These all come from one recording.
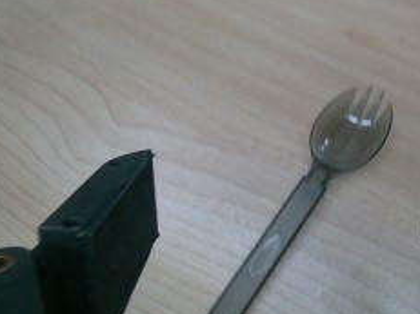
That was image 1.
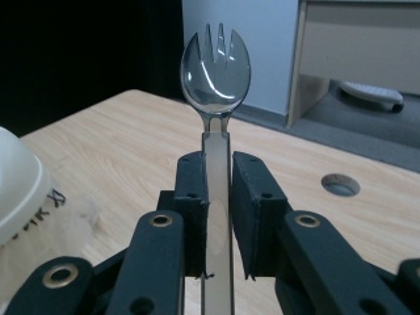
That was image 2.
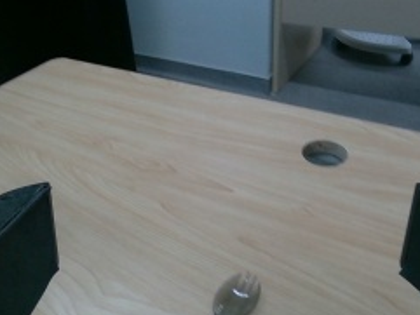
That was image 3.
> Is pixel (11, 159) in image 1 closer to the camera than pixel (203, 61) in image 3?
yes
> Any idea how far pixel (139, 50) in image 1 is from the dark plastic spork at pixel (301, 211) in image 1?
approximately 12.7 centimetres
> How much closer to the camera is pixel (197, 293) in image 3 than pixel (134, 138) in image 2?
22.9 centimetres
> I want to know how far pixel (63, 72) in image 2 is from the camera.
approximately 132.1 centimetres
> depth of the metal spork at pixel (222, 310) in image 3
approximately 28.5 centimetres
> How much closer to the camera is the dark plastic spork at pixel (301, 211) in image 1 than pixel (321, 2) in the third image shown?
125.6 centimetres
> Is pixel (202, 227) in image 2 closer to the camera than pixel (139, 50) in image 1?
yes
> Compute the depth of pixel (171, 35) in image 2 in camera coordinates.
approximately 159.2 centimetres
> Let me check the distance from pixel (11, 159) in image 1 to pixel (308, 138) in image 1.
approximately 14.2 centimetres
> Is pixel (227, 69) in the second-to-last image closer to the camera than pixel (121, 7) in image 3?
yes
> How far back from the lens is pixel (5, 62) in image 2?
approximately 112.9 centimetres
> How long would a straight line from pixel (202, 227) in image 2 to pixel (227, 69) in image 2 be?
approximately 5.9 centimetres
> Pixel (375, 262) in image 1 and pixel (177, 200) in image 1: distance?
approximately 8.6 centimetres
